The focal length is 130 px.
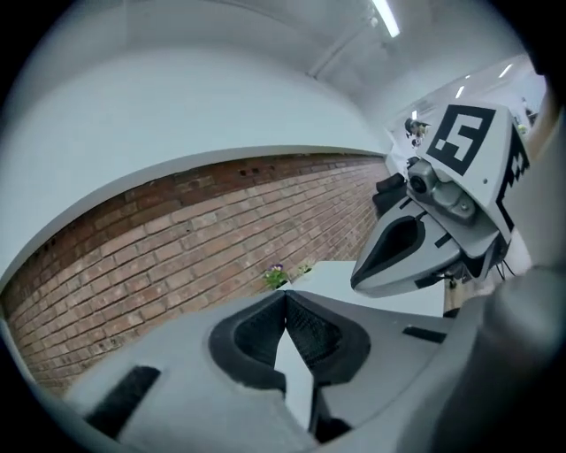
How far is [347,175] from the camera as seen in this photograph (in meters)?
1.22

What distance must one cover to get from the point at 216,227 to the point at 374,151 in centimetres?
232.4

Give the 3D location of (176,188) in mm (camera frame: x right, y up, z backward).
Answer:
(-472, 159, -486)

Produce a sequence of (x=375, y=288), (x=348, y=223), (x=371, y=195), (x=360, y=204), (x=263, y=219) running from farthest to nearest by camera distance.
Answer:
1. (x=371, y=195)
2. (x=360, y=204)
3. (x=348, y=223)
4. (x=263, y=219)
5. (x=375, y=288)

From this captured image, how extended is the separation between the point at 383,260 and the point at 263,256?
1.839 feet

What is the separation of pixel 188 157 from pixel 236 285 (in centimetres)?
56.4

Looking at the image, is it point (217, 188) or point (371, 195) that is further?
point (371, 195)

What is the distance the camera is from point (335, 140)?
3.321ft

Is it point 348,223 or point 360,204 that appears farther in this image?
point 360,204

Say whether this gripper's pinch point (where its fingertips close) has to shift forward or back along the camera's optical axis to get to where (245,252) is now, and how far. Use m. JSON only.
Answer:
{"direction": "forward", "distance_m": 0.481}

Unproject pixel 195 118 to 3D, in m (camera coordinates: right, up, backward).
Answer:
(-0.398, 0.480, -0.437)

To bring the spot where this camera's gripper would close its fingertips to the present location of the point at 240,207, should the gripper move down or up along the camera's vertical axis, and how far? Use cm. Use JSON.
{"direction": "up", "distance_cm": 13.8}

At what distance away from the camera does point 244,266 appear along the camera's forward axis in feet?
1.88

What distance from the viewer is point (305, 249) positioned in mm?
765

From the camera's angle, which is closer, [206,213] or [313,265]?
[206,213]

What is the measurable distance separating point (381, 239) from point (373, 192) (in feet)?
5.93

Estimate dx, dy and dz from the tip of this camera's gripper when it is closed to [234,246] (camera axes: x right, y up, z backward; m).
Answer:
(-0.226, -0.043, -0.463)

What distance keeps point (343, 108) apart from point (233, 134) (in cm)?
199.3

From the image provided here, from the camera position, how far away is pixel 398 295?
0.28 m

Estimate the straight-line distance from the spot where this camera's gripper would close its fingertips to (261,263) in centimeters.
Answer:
53.6

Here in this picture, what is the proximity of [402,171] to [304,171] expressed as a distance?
9.818 ft

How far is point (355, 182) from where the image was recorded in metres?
1.28

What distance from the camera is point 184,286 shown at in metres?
0.43

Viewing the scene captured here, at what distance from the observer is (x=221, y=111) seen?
0.51 meters

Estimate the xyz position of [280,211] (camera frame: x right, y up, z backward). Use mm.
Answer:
(-16, 77, -734)

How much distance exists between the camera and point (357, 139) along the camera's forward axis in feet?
4.46

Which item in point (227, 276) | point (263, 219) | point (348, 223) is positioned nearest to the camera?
point (227, 276)
